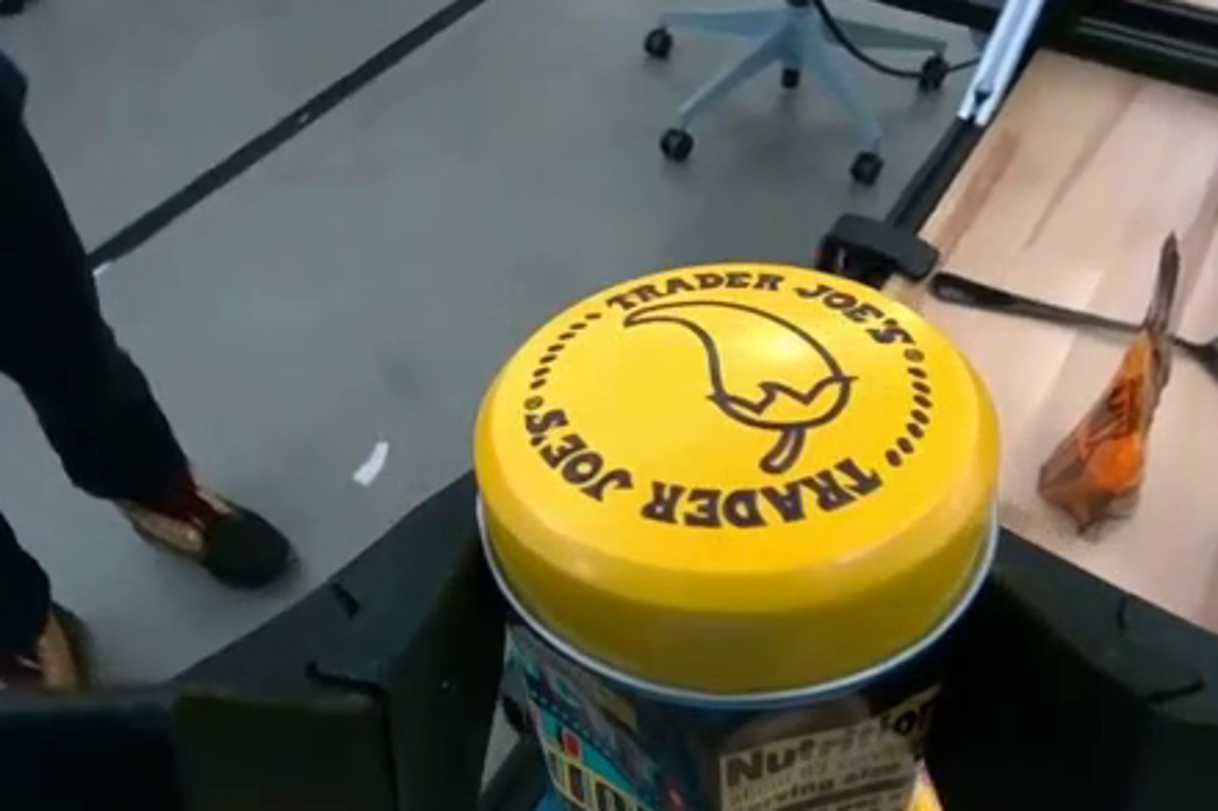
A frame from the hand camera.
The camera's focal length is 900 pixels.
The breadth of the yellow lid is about 4.4 cm.
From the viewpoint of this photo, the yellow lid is 7.6 cm away.
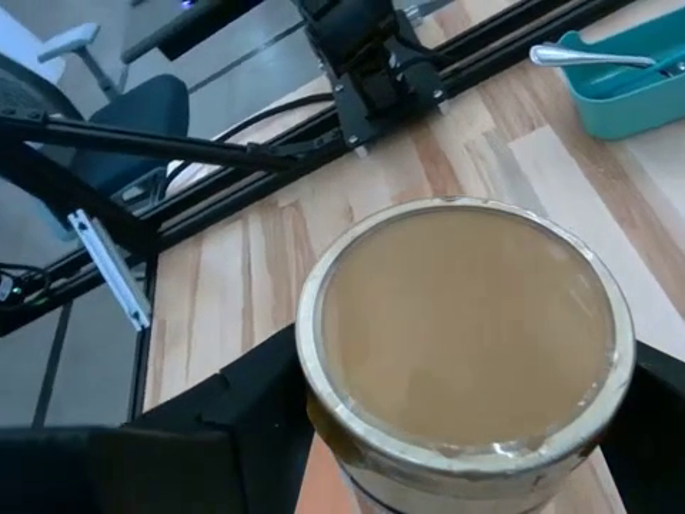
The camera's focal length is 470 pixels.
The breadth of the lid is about 5.8 cm.
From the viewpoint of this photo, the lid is 8.4 cm away.
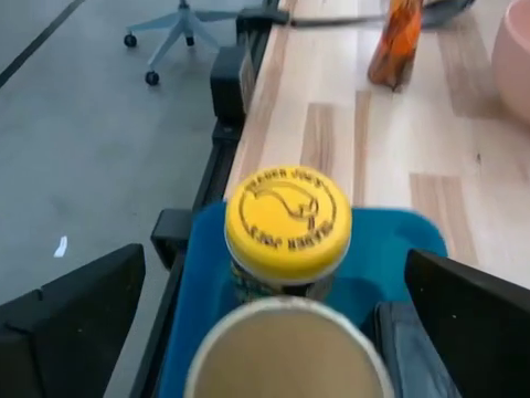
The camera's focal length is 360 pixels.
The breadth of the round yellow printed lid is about 4.7 cm.
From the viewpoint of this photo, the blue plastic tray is 19.6 cm away.
